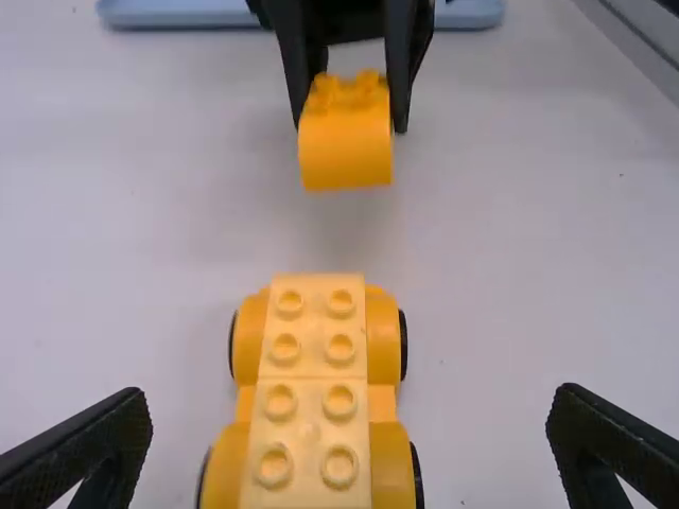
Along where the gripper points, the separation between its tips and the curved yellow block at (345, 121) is 0.080 m.
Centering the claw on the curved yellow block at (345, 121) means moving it 0.002 m left and 0.052 m up.
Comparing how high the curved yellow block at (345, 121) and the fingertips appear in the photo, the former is higher.
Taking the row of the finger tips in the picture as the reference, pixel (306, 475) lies below it.
